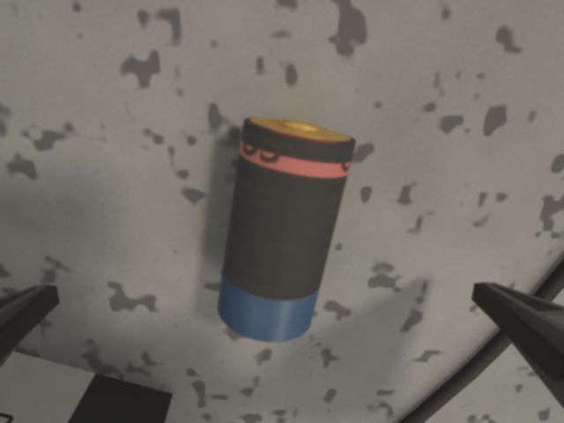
For the spot at pixel (493,194) versus the battery seen at (281,226), closer to the camera is the battery seen at (281,226).
The spot at pixel (391,168) sits 4.0 in from the camera.
Measured from the camera, the spot at pixel (97,226) is 4.1 in away.
The spot at pixel (393,263) has a depth from the camera of 4.5 in.
The camera is separated from the spot at pixel (349,223) by 4.2 in.
By my estimate, the spot at pixel (469,129) is 3.9 in from the camera.
